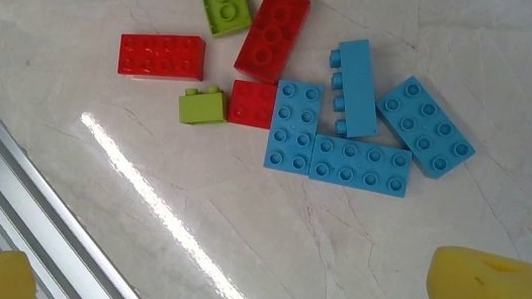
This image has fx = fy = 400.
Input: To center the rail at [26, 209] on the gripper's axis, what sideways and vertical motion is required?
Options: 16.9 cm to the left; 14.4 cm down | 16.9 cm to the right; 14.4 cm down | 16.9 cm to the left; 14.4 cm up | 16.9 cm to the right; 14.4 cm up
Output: 16.9 cm to the left; 14.4 cm down
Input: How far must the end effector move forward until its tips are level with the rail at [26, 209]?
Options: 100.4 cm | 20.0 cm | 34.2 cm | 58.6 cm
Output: 20.0 cm
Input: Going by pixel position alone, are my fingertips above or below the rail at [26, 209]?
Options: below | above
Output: below
